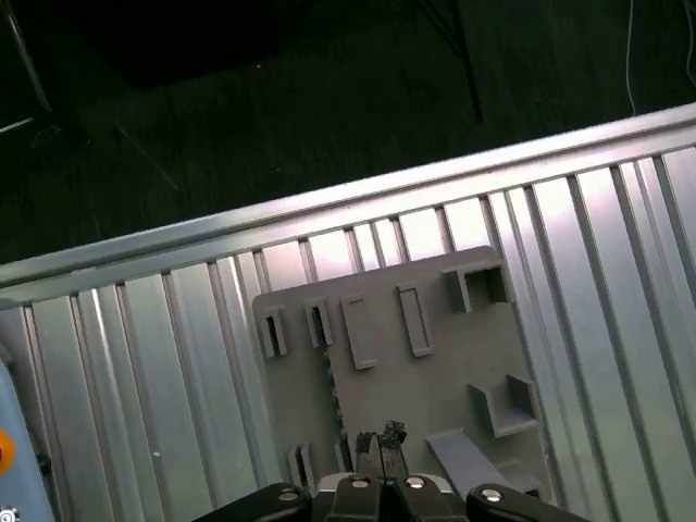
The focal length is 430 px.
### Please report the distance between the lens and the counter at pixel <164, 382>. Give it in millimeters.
around 355 millimeters

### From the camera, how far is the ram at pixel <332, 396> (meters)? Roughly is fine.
around 0.35 meters

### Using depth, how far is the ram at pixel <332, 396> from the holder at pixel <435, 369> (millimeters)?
around 87 millimeters

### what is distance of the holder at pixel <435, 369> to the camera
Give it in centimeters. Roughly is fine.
around 35 centimeters

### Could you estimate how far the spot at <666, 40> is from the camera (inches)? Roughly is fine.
around 49 inches

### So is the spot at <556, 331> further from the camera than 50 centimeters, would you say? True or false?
false

